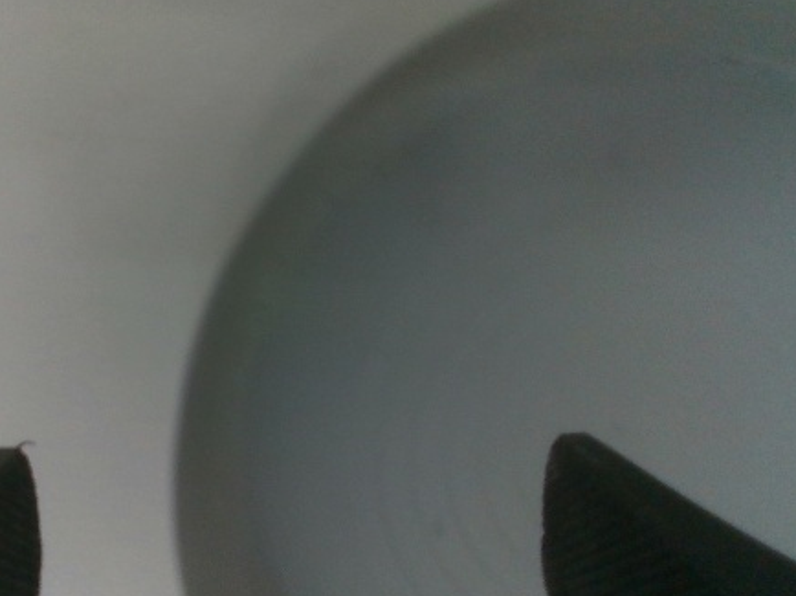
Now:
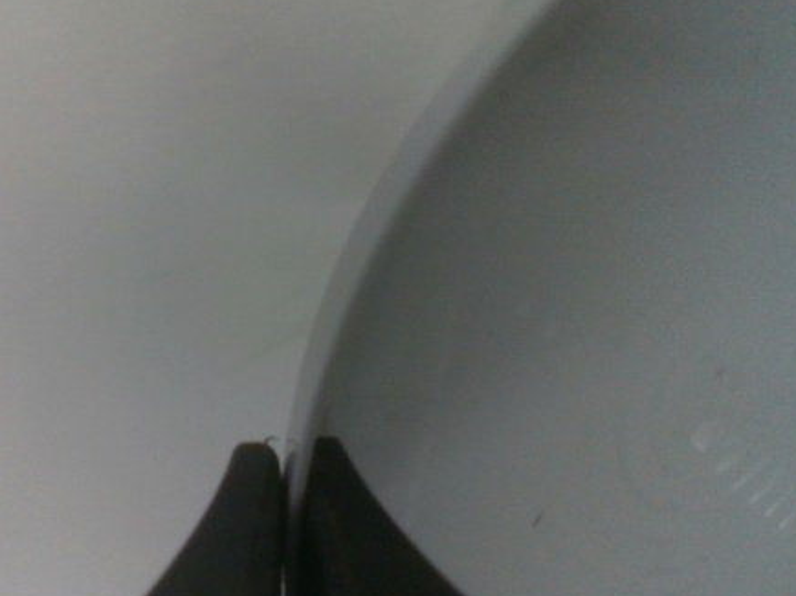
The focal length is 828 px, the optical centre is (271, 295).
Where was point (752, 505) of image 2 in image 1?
out of view
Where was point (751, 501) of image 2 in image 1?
out of view
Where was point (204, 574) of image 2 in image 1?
on the gripper
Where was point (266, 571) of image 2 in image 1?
on the gripper
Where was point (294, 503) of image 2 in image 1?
on the gripper
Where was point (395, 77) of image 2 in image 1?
out of view
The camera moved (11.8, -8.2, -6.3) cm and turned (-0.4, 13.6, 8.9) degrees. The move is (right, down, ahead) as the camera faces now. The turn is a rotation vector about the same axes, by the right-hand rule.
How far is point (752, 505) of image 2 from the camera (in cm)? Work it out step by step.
Same point in image 1: out of view, so can't triangulate
Depth ≈ 16.1 cm
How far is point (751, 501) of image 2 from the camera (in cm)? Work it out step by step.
Same point in image 1: out of view, so can't triangulate
Depth ≈ 16.1 cm
